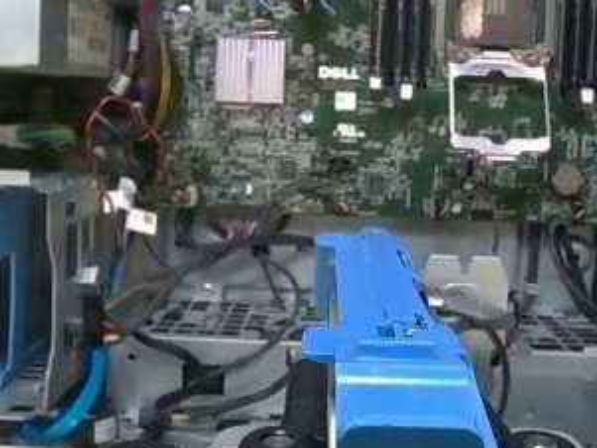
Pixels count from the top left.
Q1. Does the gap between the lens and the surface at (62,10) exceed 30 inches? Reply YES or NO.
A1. NO.

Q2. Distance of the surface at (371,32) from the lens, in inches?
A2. That's 19.8 inches.

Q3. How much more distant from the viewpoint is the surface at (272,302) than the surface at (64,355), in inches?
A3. Close to 4.9 inches.

